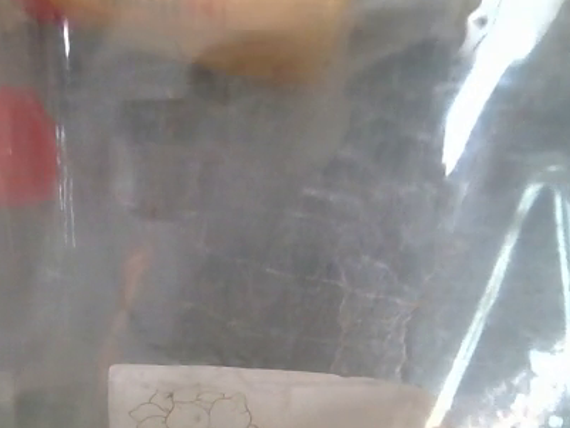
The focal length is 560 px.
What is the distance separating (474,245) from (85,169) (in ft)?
0.40

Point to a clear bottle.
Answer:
[240, 272]

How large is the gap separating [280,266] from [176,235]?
0.111 ft

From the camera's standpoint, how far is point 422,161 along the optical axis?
173mm

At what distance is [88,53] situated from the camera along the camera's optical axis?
18.1 centimetres

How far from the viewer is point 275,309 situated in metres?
0.17

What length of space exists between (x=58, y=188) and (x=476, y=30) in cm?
13.8

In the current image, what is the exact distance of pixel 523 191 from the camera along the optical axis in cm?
17.4

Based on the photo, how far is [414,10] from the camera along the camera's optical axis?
17.8cm

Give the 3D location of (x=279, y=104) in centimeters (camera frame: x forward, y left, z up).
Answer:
(17.6, 0.2, 3.3)

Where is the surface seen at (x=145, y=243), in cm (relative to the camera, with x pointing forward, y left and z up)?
(17.5, 4.4, -0.9)

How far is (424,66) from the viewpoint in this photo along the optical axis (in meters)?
0.18

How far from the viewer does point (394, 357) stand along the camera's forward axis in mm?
169

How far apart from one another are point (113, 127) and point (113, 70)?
0.02 metres

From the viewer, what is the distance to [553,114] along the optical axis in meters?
0.17
